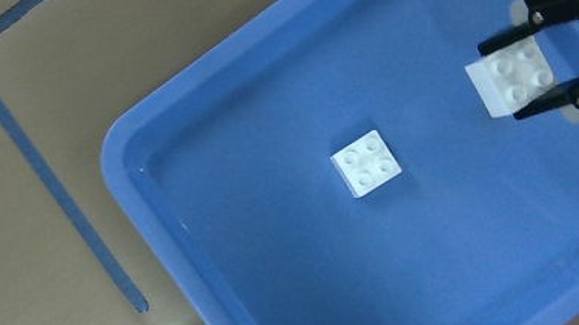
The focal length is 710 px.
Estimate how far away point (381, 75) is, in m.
0.489
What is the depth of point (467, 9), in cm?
48.6
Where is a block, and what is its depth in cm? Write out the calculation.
Location: (366, 164)
Opposite edges: (343, 178), (389, 149)
Size in pixels = √((389 - 343)² + (178 - 149)²) = 54 px
Actual size ≈ 3.6 cm
Distance = focal length · actual size / size in pixels = 710 · 3.6 / 54 = 47.3 cm
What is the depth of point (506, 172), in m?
0.483
